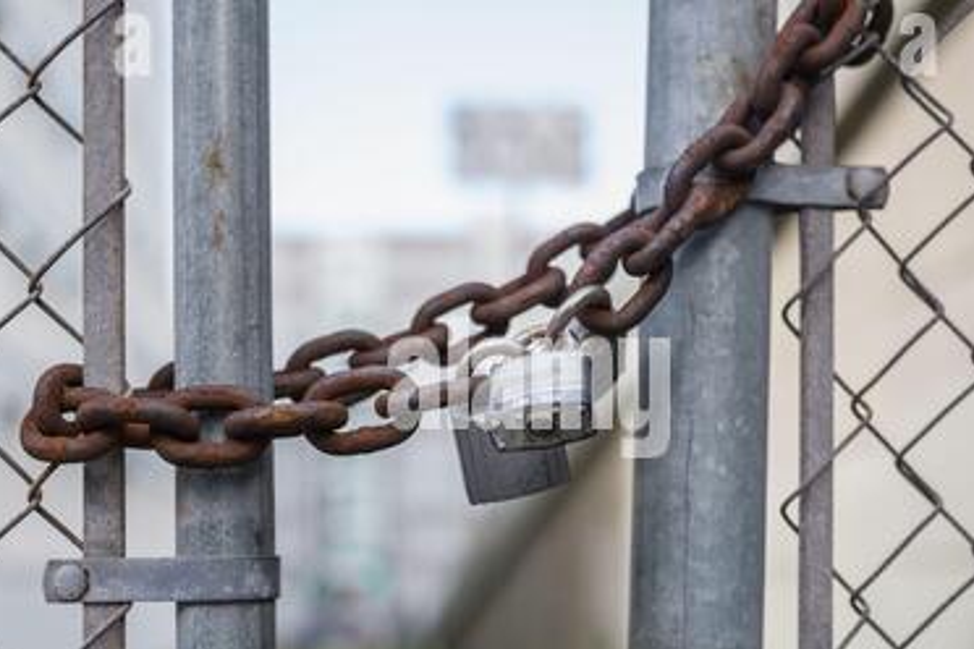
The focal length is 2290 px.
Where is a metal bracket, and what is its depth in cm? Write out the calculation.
Position in the image: (792, 187)
Edge pixels: (637, 189), (888, 187)
Size in pixels = √((888 − 637)² + (189 − 187)²) = 251 px
True size ≈ 12.3 cm
Distance = focal length × true size ÷ size in pixels = 2290 × 12.3 ÷ 251 = 112.2 cm
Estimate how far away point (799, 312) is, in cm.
116.6
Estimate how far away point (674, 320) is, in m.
1.118
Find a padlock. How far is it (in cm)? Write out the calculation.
Position in the image: (496, 461)
Edge pixels: (475, 351), (517, 498)
Size in pixels = √((517 − 475)² + (498 − 351)²) = 153 px
True size ≈ 7.2 cm
Distance = focal length × true size ÷ size in pixels = 2290 × 7.2 ÷ 153 = 107.8 cm
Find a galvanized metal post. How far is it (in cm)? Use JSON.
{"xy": [815, 464], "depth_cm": 113.4}
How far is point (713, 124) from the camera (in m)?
1.113
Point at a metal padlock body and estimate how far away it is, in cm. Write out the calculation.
Position in the image: (543, 399)
Edge pixels: (493, 435), (593, 362)
Size in pixels = √((593 − 493)² + (435 − 362)²) = 124 px
True size ≈ 5.6 cm
Distance = focal length × true size ÷ size in pixels = 2290 × 5.6 ÷ 124 = 103.4 cm
